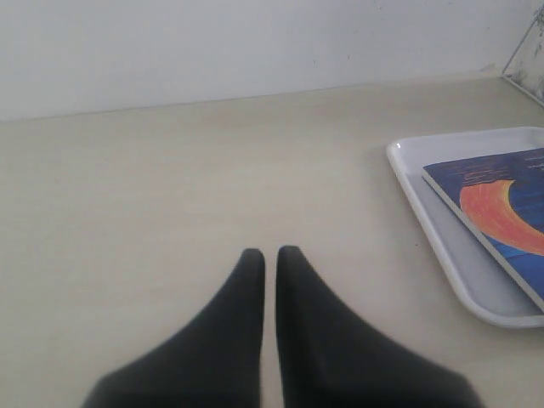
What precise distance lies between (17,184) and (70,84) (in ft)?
0.636

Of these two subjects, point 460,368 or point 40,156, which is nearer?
point 460,368

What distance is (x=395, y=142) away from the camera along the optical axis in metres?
0.505

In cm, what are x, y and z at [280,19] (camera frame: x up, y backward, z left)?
(24.2, -61.4, -1.5)

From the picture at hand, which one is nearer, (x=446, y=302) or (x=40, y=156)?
(x=446, y=302)

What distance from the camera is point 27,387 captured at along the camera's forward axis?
0.986 feet

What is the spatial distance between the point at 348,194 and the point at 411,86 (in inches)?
12.32

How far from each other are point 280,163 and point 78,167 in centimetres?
26.3

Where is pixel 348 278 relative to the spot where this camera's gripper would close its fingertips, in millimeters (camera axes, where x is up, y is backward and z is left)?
(-47, -233, -64)

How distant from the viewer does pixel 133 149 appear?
22.53 inches

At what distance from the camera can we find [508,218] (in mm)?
375

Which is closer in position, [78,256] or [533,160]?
[78,256]

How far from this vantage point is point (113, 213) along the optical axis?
1.497 feet

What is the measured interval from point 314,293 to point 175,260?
320 mm

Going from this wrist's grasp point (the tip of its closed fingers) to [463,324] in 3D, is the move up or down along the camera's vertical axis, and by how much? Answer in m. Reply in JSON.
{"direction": "down", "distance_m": 0.069}

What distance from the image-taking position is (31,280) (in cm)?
38.7

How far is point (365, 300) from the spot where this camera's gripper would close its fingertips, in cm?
23.3

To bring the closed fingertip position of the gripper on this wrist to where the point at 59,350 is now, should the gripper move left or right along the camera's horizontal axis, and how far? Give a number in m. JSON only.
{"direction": "left", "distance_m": 0.163}

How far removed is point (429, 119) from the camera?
0.579 m

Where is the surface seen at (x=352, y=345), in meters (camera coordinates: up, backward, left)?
(-0.027, -0.071, -0.014)

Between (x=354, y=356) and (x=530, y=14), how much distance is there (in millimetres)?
767

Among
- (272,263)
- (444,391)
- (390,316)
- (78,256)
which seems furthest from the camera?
(78,256)

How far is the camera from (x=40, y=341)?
13.05 inches

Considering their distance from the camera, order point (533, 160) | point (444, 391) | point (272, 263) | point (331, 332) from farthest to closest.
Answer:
point (533, 160)
point (272, 263)
point (331, 332)
point (444, 391)

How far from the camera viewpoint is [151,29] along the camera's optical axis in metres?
0.607

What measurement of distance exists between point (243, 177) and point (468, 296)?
269 millimetres

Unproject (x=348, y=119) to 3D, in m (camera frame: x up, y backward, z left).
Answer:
(0.094, -0.595, -0.112)
